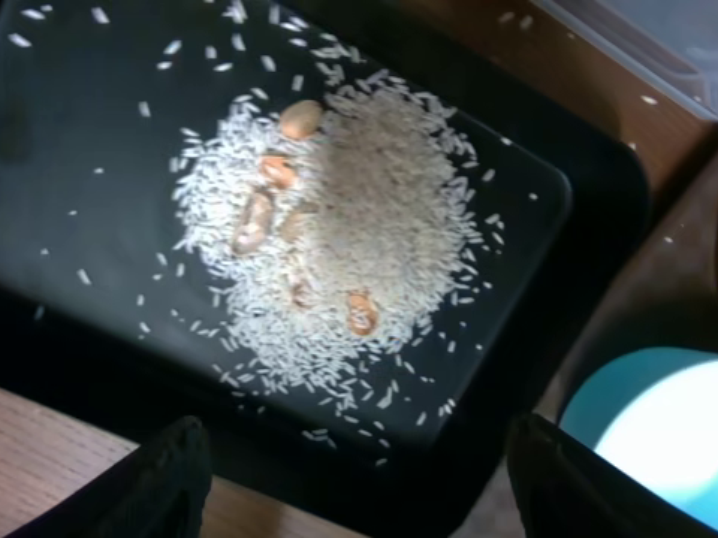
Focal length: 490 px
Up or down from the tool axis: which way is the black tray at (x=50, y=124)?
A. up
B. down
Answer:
A
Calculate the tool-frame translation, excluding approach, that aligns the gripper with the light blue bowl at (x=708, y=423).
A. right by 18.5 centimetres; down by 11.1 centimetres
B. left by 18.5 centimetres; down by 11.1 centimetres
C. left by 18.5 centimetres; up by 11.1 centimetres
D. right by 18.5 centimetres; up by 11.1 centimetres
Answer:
A
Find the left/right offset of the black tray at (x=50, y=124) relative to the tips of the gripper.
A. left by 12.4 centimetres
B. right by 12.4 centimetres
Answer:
A
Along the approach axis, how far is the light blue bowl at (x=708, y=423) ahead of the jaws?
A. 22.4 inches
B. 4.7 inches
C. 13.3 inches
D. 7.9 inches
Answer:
B
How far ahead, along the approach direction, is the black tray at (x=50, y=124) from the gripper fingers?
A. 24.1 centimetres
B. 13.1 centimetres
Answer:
B
